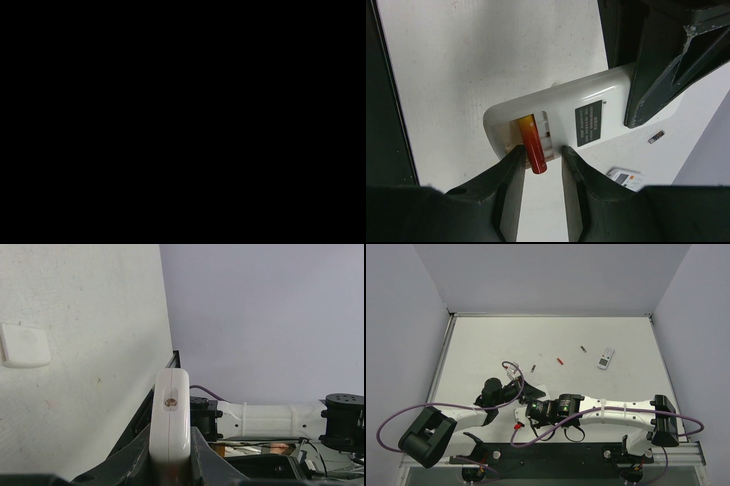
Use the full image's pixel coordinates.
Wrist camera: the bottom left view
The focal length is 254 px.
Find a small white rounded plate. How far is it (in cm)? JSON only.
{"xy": [25, 353], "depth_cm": 21.9}
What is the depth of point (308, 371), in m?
0.74
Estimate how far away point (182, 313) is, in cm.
72.2
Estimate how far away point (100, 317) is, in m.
0.35
